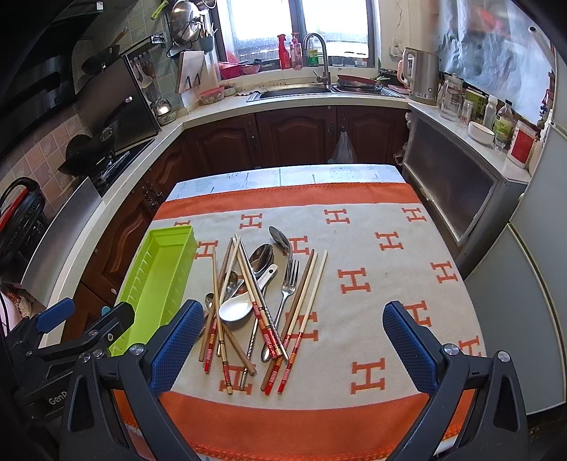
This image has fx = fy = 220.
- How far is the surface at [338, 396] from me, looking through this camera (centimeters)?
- The camera is 22 cm from the surface at [338, 396].
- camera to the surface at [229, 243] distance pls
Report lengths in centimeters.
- I'd estimate 40 cm.
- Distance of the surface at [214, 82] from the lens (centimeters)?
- Approximately 103 cm.
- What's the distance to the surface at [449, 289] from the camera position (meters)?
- 0.30 m.
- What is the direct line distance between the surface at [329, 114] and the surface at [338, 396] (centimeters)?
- About 100 cm.
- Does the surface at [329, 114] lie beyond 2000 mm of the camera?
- no
